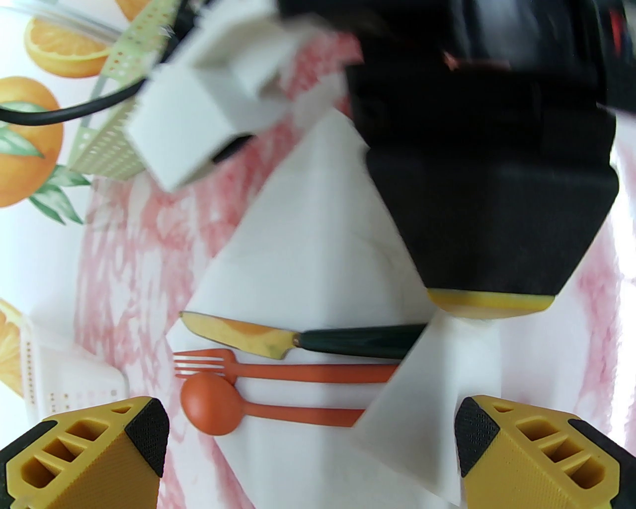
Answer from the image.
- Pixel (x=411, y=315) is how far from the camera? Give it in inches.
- Roughly 5.1 in from the viewpoint.
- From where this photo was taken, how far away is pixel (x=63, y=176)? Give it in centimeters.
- Pixel (x=63, y=176) sits about 47.5 cm away.
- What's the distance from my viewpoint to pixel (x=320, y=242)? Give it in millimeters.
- Looks like 164 mm.
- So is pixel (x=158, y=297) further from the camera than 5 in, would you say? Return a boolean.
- true
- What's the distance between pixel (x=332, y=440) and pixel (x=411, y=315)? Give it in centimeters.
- Estimated: 7.0 cm.
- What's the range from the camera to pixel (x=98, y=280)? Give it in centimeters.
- 37.2 cm or so.
